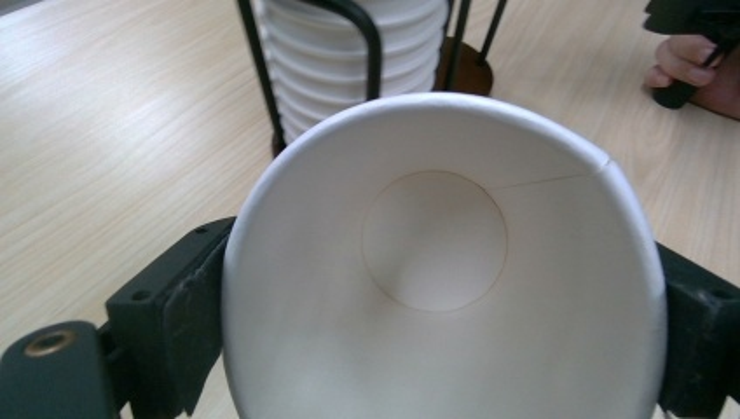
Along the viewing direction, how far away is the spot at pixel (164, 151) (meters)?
The camera is 0.251 m from the spot at pixel (164, 151).
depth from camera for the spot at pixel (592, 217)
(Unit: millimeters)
About 67 mm.
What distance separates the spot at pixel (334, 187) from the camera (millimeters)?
83 mm or so.
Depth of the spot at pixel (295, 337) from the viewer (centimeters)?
The camera is 8.8 cm from the spot at pixel (295, 337).
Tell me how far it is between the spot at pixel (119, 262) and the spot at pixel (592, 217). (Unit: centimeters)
The distance is about 22.3 cm.
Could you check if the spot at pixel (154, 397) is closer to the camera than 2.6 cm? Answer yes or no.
no
